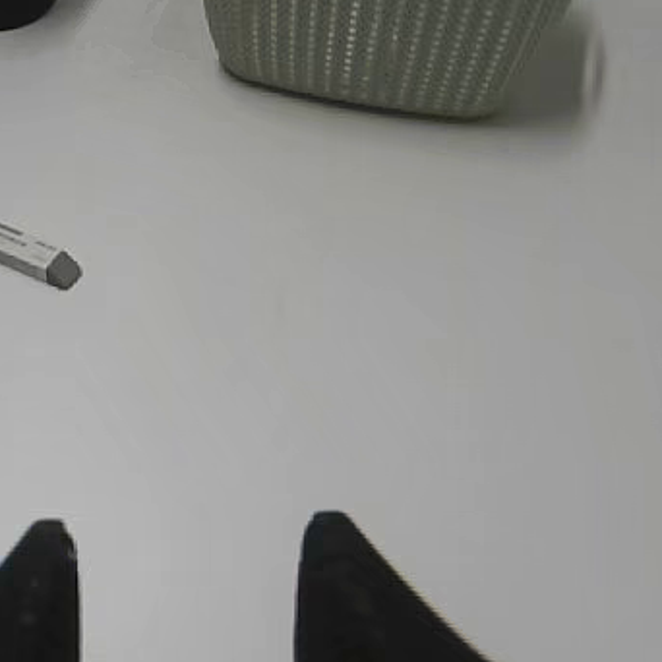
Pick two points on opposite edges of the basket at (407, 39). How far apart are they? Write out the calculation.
True size ≈ 16.9 cm
Edge pixels: (215, 42), (537, 42)
Size in pixels = 537 - 215 = 322 px
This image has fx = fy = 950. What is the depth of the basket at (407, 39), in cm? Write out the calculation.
Distance from the camera = focal length · true size / size in pixels = 950 · 16.9 / 322 = 49.9 cm
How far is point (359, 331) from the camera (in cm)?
43.8
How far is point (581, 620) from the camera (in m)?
0.357
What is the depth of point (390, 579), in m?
0.101
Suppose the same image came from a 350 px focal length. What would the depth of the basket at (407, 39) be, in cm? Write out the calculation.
Distance from the camera = focal length · true size / size in pixels = 350 · 16.9 / 322 = 18.4 cm
